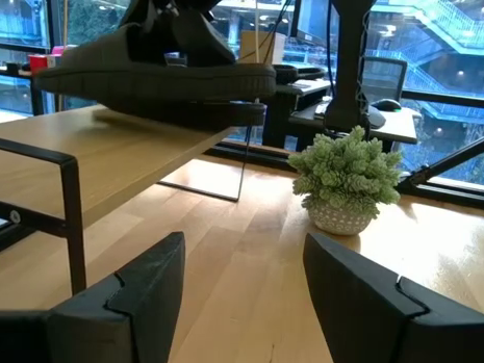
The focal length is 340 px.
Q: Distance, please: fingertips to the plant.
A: 14.5in
